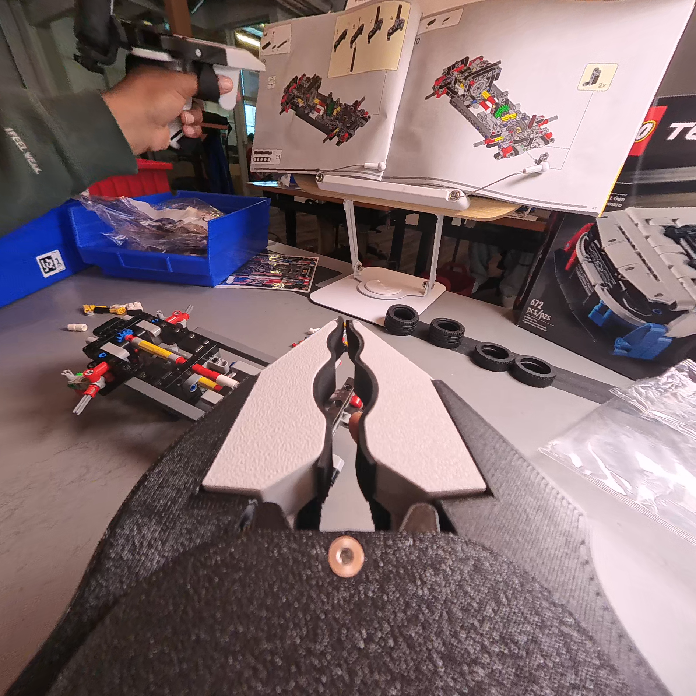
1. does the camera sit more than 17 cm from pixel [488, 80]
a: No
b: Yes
b
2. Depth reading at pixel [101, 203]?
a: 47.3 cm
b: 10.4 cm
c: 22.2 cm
a
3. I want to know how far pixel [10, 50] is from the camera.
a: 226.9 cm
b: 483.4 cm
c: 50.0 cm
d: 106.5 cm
b
